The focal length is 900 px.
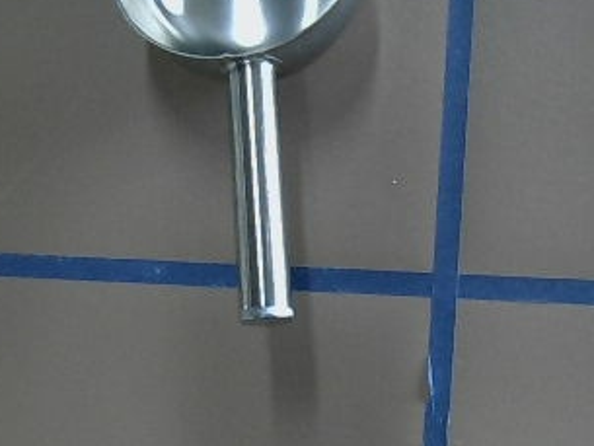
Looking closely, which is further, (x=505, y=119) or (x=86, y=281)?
(x=86, y=281)

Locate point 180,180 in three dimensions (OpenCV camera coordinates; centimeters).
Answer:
(-4.8, -1.7, 38.5)

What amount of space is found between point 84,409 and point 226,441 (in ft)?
0.20

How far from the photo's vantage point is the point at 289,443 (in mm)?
360

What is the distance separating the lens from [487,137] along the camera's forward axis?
1.173 ft

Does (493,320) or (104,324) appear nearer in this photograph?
(493,320)

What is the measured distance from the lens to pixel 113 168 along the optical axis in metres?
0.39

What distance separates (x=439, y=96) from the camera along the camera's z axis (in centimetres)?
36.4

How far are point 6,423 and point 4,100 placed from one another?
0.14m

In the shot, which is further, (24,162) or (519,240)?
(24,162)

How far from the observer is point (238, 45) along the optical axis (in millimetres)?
357

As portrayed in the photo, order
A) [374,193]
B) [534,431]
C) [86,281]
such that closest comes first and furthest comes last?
1. [534,431]
2. [374,193]
3. [86,281]

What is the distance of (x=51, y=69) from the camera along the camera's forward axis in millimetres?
403

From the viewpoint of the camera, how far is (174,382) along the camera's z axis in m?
0.37

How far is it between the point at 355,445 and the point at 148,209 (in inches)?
5.10

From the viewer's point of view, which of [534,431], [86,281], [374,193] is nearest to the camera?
[534,431]

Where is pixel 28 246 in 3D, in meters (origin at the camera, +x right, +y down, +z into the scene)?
(-0.112, 0.010, 0.396)

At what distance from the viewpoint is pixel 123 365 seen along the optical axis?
380 mm

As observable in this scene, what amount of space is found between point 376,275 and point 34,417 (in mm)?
155

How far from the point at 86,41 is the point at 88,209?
0.234 feet

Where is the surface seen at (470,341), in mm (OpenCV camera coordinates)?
(68, 47, 349)

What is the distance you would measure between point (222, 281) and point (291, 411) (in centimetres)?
6.0

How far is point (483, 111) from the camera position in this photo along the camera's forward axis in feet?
1.18
